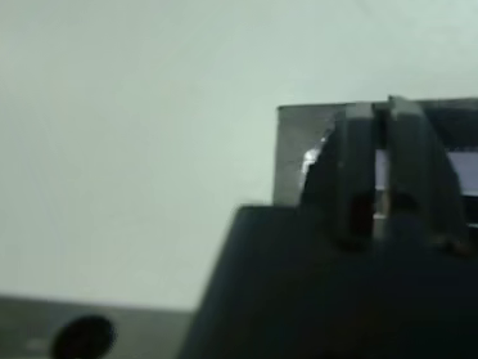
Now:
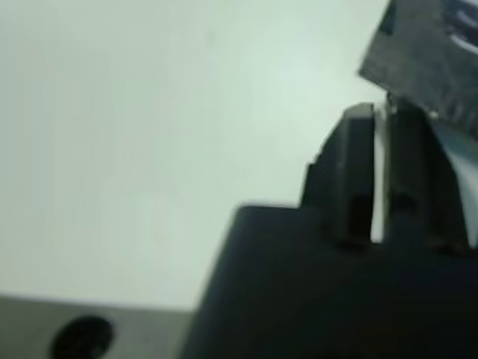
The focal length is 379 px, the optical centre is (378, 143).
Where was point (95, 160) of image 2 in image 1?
[93, 194]
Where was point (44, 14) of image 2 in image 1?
[66, 77]
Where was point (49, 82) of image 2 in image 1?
[62, 131]
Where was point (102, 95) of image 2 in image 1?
[107, 141]
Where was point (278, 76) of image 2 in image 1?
[247, 122]
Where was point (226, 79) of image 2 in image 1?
[209, 125]
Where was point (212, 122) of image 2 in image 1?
[194, 159]
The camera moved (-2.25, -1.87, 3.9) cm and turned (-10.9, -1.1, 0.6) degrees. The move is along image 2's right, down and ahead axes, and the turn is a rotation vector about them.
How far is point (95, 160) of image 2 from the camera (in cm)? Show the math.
Match in image 1: (93, 194)
Lens distortion: small
Corrected for the turn = (93, 194) rotated by (10.9, 1.1, -0.6) degrees = (107, 124)
Disparity in y = 124 - 160 = -36 px
Pixels from centre = 124 - 143 = -19 px
Depth = (focal length · move down - pixels from centre · move ahead) / disparity = (379 · (-1.87) - (-19) · 3.9) / (-36) = (-708.73 - (-74.1)) / (-36) = -634.63 / (-36) = 17.6 cm
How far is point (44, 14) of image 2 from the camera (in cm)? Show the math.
Match in image 1: (66, 77)
Lens distortion: too large to triangulate
Depth by eye ≈ 19.4 cm
